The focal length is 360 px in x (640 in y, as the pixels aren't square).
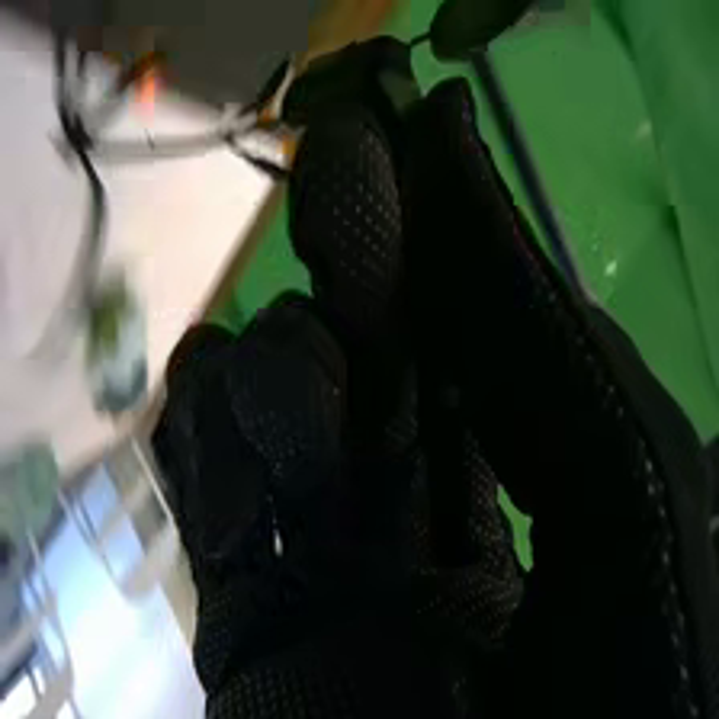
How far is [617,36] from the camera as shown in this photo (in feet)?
3.532

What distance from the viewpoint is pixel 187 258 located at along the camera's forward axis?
33.3 centimetres

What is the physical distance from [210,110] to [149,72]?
5.6 cm

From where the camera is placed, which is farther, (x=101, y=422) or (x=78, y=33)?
(x=101, y=422)

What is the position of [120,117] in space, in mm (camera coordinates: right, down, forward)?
(-129, -72, 190)

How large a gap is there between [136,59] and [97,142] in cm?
3.4

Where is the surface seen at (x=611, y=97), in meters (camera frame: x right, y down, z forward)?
(0.751, -0.441, 1.086)

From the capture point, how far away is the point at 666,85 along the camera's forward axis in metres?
1.051

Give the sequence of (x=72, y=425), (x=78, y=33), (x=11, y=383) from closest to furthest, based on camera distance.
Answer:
(x=78, y=33) < (x=11, y=383) < (x=72, y=425)

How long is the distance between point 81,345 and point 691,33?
140.0 centimetres

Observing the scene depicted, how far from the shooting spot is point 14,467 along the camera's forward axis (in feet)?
0.937

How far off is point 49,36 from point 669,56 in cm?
139.2

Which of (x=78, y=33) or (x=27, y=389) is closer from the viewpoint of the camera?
(x=78, y=33)

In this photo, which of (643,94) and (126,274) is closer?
(126,274)

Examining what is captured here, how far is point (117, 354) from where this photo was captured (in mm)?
256

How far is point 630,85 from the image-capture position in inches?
42.69

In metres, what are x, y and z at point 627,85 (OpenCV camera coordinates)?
(0.798, -0.462, 1.084)

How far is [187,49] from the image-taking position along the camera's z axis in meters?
0.201

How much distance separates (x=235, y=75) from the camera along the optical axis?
245mm

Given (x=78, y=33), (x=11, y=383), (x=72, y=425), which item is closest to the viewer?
(x=78, y=33)

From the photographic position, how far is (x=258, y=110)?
28.9 cm

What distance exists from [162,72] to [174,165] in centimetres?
5.6

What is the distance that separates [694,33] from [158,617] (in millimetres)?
3343
